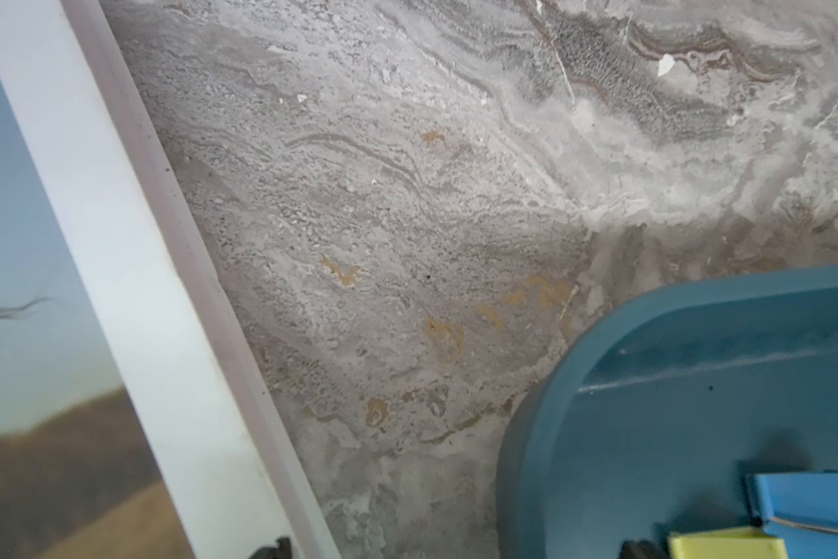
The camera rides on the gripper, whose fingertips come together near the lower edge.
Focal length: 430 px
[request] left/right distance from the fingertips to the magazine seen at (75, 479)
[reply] 8.1 centimetres to the left
